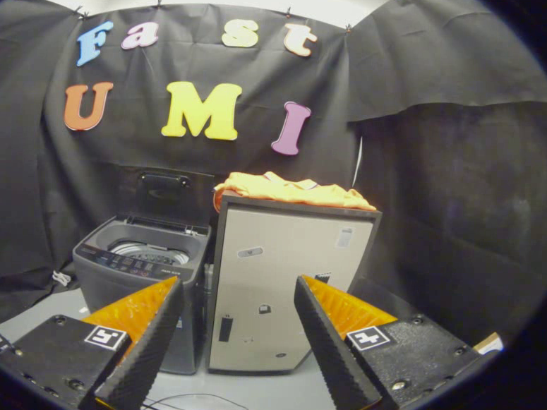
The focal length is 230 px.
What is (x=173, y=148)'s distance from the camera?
0.94 metres

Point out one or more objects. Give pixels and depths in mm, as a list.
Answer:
- beige cabinet (279,287): 539 mm
- dark grey washing machine (138,273): 459 mm

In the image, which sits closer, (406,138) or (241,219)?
(241,219)

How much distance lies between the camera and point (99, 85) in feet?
2.39

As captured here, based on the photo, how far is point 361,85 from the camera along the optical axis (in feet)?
2.82

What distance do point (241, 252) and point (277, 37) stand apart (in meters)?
1.13

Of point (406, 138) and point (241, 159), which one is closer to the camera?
point (406, 138)

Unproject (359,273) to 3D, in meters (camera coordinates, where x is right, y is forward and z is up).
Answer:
(0.228, 0.537, -0.204)

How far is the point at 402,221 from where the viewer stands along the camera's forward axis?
0.80 metres

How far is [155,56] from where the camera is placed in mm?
750

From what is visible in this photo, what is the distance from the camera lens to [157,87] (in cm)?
81.8

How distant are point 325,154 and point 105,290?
3.548 ft

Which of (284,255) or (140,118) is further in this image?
(140,118)

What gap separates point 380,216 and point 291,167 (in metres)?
0.66

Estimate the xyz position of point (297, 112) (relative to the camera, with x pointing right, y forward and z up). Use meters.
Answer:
(0.125, 0.991, 0.496)

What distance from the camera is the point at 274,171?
42.36 inches

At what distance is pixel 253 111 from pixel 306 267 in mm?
805

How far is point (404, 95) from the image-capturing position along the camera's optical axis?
63.1 centimetres
